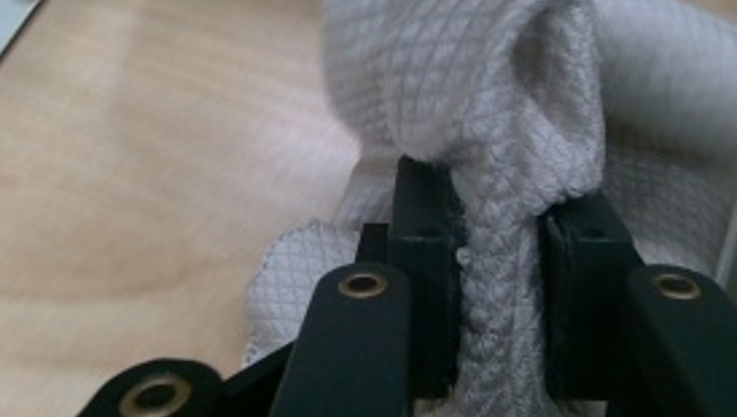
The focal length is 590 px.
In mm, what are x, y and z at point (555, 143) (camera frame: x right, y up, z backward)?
(29, 10, -88)

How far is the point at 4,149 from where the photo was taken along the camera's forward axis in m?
0.141

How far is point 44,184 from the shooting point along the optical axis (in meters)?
0.136

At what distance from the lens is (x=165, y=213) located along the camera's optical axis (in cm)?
13.3

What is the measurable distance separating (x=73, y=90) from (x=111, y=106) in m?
0.011

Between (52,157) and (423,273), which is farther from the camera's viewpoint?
(52,157)

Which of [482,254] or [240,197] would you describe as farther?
[240,197]

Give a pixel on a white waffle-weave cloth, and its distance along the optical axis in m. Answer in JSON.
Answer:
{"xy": [474, 71], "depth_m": 0.086}

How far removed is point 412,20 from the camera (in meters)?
0.093

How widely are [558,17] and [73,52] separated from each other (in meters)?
0.122

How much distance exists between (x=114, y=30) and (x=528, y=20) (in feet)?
0.371

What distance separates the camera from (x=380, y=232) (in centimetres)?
9.8

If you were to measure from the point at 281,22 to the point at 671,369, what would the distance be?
128 millimetres

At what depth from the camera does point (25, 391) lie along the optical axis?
0.121 metres

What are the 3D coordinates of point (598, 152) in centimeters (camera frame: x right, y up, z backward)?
(3.6, 0.9, -8.8)

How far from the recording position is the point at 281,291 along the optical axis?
101mm

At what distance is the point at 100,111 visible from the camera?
0.470 ft

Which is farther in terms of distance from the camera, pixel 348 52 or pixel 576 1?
pixel 348 52
